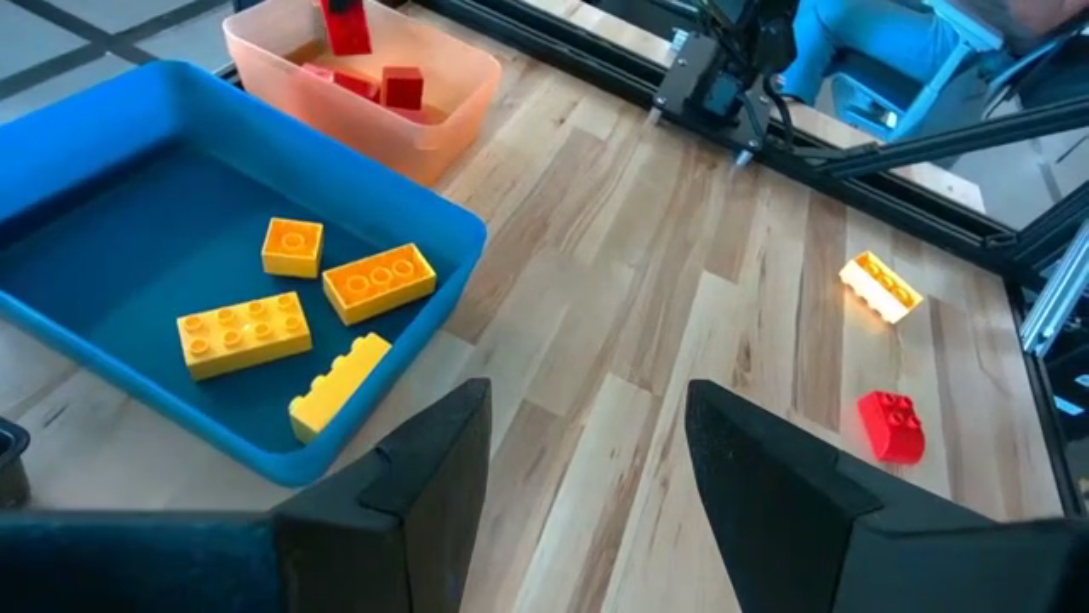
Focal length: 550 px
Vertical direction in the photo, the red block at (887, 409) to the blue bin at (153, 169): up.
Toward the red block at (887, 409), the pale orange bin at (274, 33) must move in the image in this vertical direction: down.
Since the red block at (887, 409) won't move, the pale orange bin at (274, 33) must go to the right in the image to meet it.
The red block at (887, 409), as compared with the blue bin at (153, 169), is found further to the right in the image.
